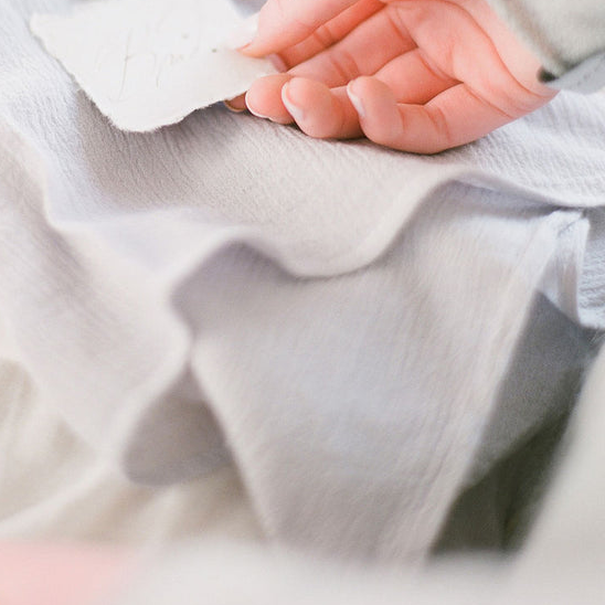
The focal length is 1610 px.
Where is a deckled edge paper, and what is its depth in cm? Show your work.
Pixel: (152, 50)
Edges: (38, 38), (271, 63)
Size in pixels = √((271 - 38)² + (63 - 38)²) = 234 px
Real size ≈ 6.5 cm
Distance from the camera = focal length · real size / size in pixels = 1610 · 6.5 / 234 = 44.7 cm
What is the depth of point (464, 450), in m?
0.37
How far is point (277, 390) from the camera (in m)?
0.37
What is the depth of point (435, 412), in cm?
37.7
